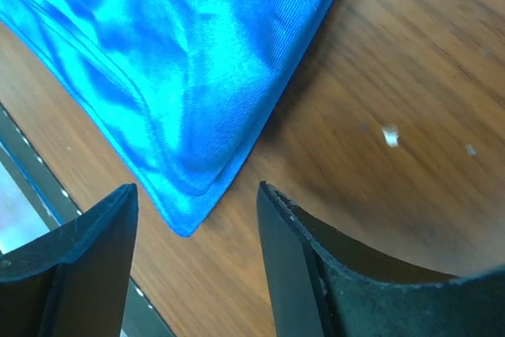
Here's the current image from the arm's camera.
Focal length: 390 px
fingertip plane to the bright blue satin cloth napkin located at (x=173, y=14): 5 centimeters
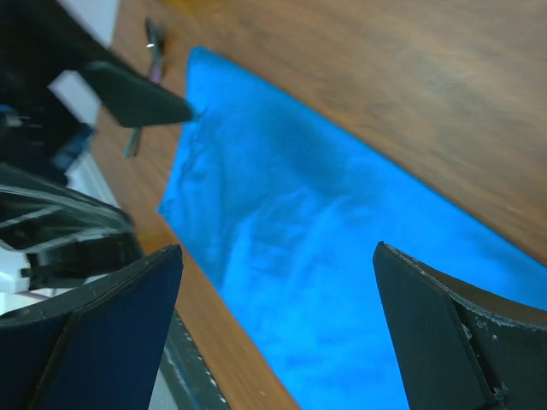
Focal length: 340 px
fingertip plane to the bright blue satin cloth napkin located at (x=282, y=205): 13 centimeters
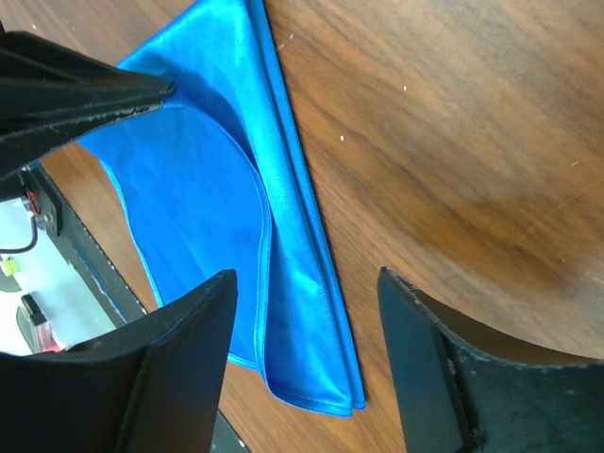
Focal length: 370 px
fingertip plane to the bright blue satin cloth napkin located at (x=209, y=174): 10 centimeters
